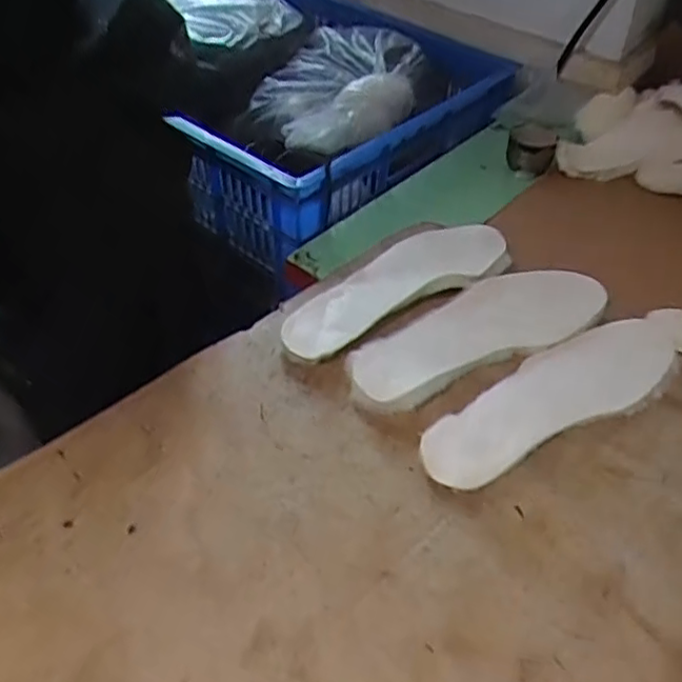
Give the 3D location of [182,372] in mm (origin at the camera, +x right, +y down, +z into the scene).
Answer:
(-151, 30, 634)

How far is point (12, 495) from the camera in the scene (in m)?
0.535

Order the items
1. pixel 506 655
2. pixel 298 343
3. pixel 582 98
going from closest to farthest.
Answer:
pixel 506 655 → pixel 298 343 → pixel 582 98

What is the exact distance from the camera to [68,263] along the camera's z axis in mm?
825

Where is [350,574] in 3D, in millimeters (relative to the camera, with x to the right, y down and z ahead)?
(7, 173, 495)

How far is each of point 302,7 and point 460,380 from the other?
83.8 cm

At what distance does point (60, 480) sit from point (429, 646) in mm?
319

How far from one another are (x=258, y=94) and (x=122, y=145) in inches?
12.07

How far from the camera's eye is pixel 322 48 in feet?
3.287

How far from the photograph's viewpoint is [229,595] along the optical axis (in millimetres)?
484

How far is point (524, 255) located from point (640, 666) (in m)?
0.609

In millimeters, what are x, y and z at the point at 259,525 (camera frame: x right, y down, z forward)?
(-64, 145, 522)

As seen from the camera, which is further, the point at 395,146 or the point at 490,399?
the point at 395,146

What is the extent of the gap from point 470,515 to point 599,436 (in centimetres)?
14.0

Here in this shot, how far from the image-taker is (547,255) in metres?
0.940

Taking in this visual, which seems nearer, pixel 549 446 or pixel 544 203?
pixel 549 446

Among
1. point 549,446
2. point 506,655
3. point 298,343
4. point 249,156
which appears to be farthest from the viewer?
point 249,156

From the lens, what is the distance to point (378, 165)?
0.820 metres

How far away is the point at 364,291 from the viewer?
0.704 metres

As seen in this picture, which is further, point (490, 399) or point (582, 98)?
point (582, 98)

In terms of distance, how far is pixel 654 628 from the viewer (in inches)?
18.15

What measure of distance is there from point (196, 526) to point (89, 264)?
17.22 inches

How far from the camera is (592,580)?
0.488 metres
